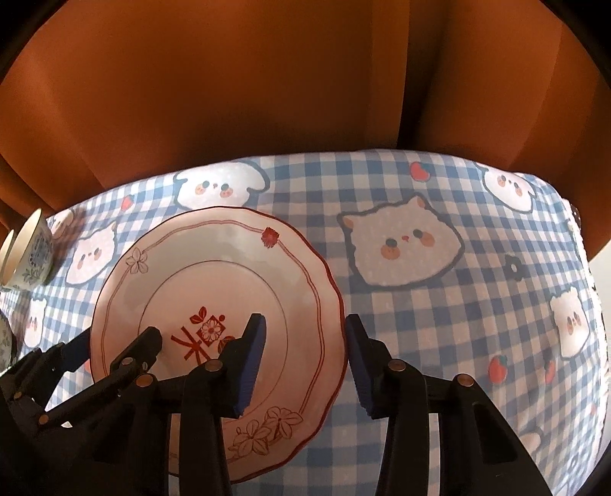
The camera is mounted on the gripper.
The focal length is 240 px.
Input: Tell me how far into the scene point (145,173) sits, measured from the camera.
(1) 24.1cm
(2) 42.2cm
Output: 1
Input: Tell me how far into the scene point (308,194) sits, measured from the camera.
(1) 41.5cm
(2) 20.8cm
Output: 2
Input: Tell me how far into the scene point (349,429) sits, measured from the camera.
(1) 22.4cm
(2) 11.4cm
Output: 2
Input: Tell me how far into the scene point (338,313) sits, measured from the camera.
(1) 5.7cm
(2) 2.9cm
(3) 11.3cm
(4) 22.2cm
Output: 3
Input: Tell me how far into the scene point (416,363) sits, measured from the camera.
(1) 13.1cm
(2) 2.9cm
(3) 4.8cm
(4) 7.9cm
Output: 1
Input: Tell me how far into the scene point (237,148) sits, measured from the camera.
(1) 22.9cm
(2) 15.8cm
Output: 1
